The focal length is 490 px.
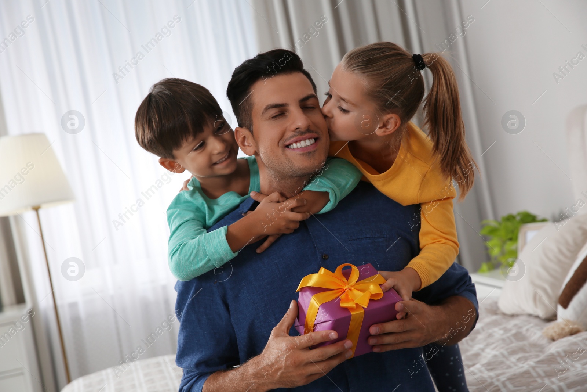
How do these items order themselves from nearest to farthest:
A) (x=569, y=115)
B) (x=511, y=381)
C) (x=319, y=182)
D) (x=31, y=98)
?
(x=319, y=182) → (x=511, y=381) → (x=569, y=115) → (x=31, y=98)

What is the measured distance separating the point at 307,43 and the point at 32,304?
2406mm

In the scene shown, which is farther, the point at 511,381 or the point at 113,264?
the point at 113,264

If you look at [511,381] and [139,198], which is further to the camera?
[139,198]

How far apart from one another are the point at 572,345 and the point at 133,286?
8.15 ft

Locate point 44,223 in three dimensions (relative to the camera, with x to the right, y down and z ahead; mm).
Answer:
(-1543, 168, 3008)

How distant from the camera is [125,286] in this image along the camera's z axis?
10.2ft

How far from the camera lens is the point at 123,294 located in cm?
312

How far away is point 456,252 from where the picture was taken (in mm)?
1014

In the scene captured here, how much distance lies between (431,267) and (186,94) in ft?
2.27

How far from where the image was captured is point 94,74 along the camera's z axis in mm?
3037

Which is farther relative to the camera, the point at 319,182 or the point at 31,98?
the point at 31,98

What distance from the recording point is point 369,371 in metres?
0.95

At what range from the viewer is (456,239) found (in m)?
1.05

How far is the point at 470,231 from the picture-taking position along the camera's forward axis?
11.3ft

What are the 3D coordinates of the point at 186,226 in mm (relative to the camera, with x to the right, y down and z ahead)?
(-227, 65, 1027)

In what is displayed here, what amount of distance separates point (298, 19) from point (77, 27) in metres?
1.40

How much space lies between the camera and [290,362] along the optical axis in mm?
788

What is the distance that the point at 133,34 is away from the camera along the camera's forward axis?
3076 millimetres

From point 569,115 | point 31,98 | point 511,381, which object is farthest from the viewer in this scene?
point 31,98

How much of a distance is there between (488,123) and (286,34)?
1.47 m

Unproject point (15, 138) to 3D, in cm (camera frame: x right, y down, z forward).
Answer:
(-145, -30, 254)

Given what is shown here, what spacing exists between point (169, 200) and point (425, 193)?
2.35 meters
